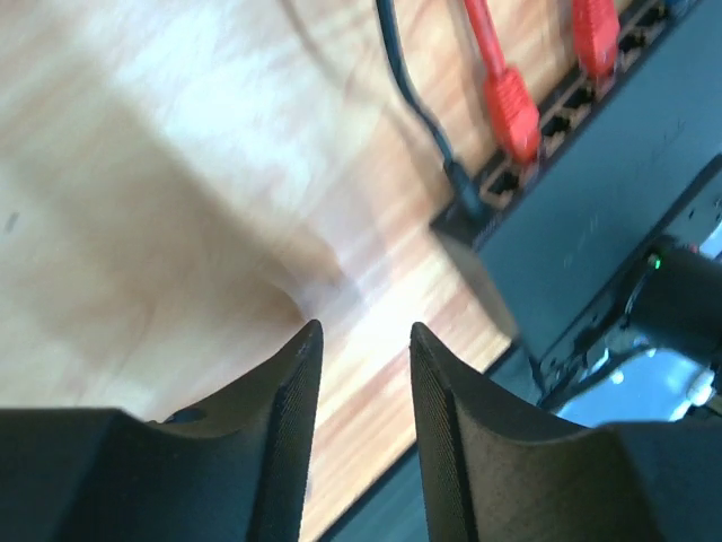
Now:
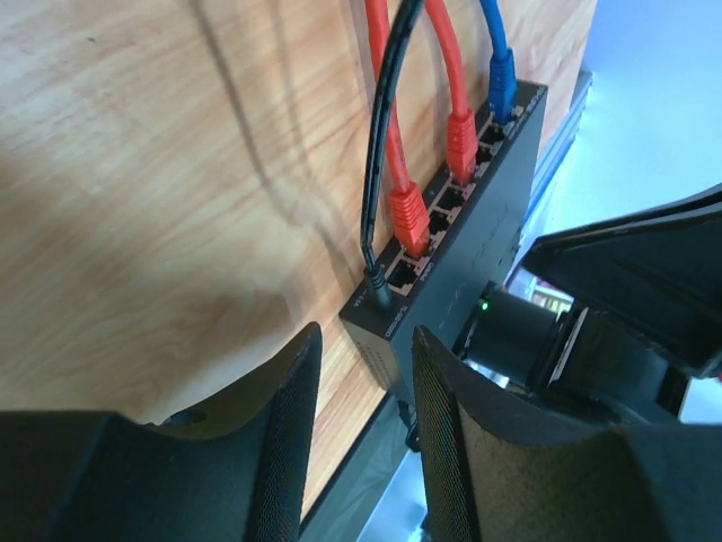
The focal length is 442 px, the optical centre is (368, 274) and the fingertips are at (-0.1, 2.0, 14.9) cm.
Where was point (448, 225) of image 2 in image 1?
[570, 126]
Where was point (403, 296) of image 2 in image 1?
[500, 204]
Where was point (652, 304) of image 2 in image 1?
out of view
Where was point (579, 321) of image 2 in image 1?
out of view
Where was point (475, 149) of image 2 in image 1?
[616, 29]
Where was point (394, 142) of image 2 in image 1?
[478, 8]
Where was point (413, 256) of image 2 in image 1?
[518, 162]
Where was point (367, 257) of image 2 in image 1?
[439, 144]
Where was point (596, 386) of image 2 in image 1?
out of view
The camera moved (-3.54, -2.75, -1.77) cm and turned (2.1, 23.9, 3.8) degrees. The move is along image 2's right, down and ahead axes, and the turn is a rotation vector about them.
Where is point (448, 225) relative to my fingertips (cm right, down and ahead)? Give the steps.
Same point in image 1: (570, 126)
Lens distortion: small
With the camera's turn undone = (570, 126) rotated by (-2.1, -23.9, -3.8) degrees = (364, 150)
Parallax in x = 364 - 448 = -84 px
Pixels from centre = 364 - 368 = -4 px
Depth = (focal length · move right - pixels from centre · move ahead) / parallax = (442 · (-3.54) - (-4) · (-1.77)) / (-84) = (-1564.68 - 7.08) / (-84) = -1571.76 / (-84) = 18.7 cm
Right of the camera = (x - centre x) · depth / focal length = (448 - 368) · 18.7 / 442 = 3.4 cm
Down from the camera = (y - centre y) · depth / focal length = (225 - 274) · 18.7 / 442 = -2.1 cm
From the fingertips = (right, down, depth) - fingertips = (3.4, -2.1, 18.7) - (-0.1, 2.0, 14.9) = (3.5, -4.1, 3.8) cm
Between the fingers? no
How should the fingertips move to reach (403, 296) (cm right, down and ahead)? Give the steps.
Same point in image 1: (500, 204)
Lens distortion: small
With the camera's turn undone = (500, 204) rotated by (-2.1, -23.9, -3.8) degrees = (307, 220)
Parallax in x = 307 - 403 = -96 px
Pixels from centre = 307 - 368 = -61 px
Depth = (focal length · move right - pixels from centre · move ahead) / parallax = (442 · (-3.54) - (-61) · (-1.77)) / (-96) = (-1564.68 - 107.97) / (-96) = -1672.65 / (-96) = 17.4 cm
Right of the camera = (x - centre x) · depth / focal length = (403 - 368) · 17.4 / 442 = 1.4 cm
Down from the camera = (y - centre y) · depth / focal length = (296 - 274) · 17.4 / 442 = 0.9 cm
From the fingertips = (right, down, depth) - fingertips = (1.4, 0.9, 17.4) - (-0.1, 2.0, 14.9) = (1.5, -1.1, 2.5) cm
Between the fingers? no
